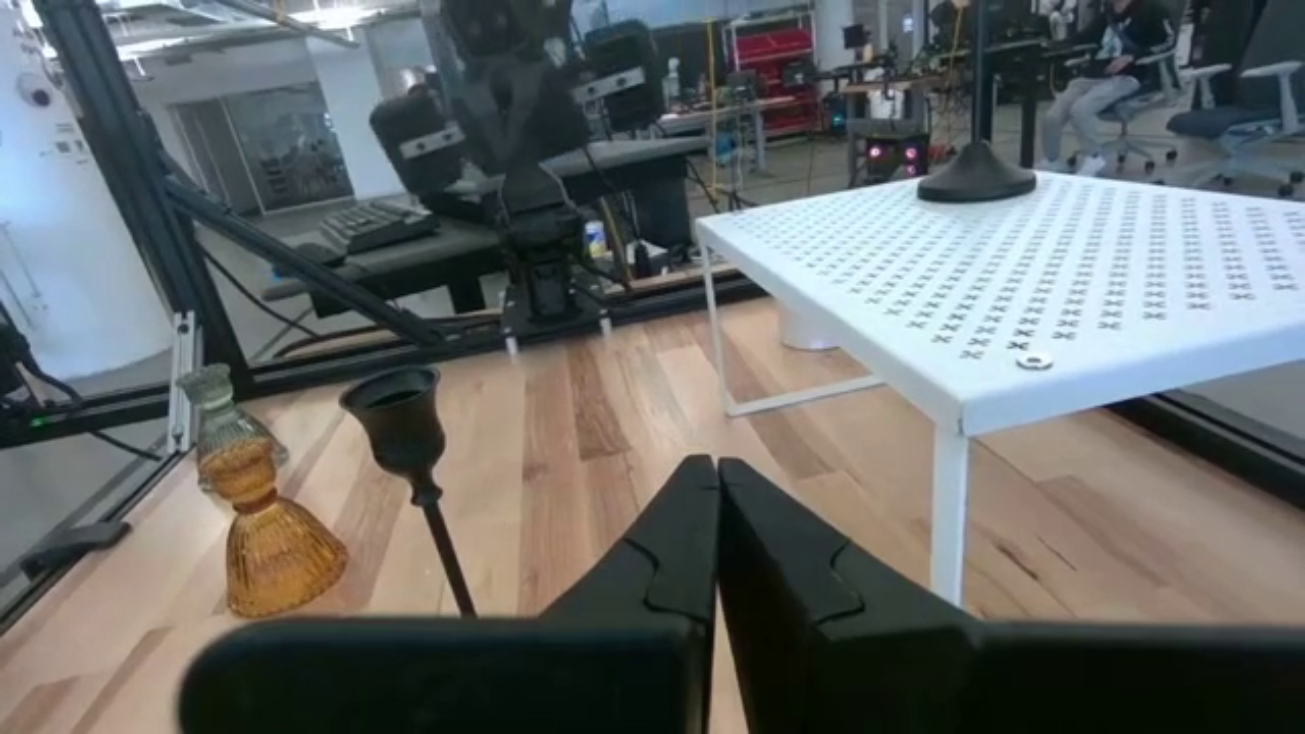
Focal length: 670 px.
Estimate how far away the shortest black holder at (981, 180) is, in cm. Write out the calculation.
Actual size: about 5.5 cm
Edges: (938, 172), (1032, 172)
Apparent size = 1032 - 938 = 94 px
Distance from the camera = focal length * actual size / apparent size = 670 * 5.5 / 94 = 39.2 cm
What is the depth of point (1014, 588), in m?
0.31
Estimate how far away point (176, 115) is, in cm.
352.2
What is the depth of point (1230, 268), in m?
0.23
